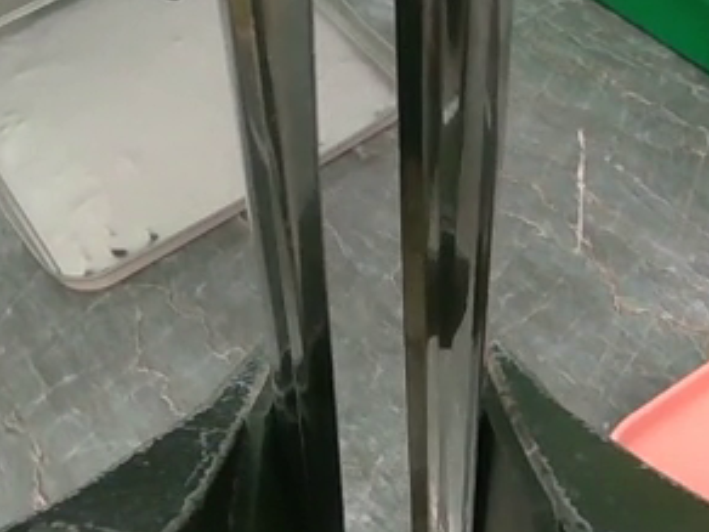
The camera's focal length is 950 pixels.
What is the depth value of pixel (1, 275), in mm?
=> 401 mm
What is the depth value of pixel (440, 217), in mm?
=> 92 mm
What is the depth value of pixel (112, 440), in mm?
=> 358 mm
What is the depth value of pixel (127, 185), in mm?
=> 420 mm
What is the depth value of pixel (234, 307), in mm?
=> 386 mm
